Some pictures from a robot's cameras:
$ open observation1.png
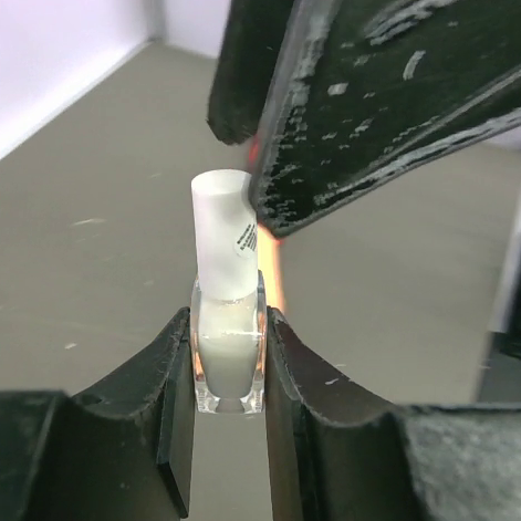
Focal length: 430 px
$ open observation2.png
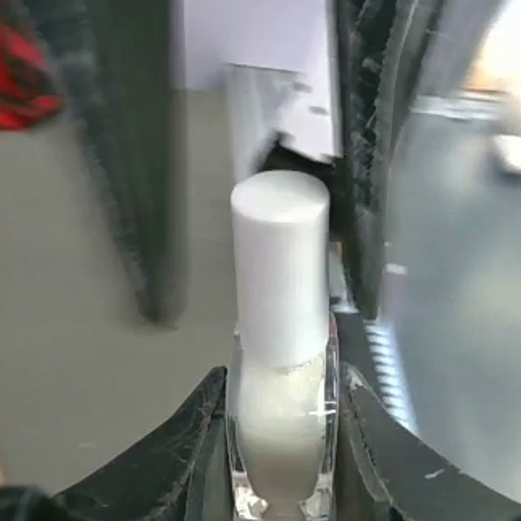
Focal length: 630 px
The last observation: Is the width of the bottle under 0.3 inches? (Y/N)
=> N
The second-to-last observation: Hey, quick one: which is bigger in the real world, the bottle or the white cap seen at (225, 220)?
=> The bottle
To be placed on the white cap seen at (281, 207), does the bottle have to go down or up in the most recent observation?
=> Up
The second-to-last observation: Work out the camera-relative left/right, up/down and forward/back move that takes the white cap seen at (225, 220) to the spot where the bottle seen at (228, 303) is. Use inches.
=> Right by 0.0 inches, down by 0.8 inches and forward by 0.5 inches
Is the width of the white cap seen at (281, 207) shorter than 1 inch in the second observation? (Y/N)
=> Y
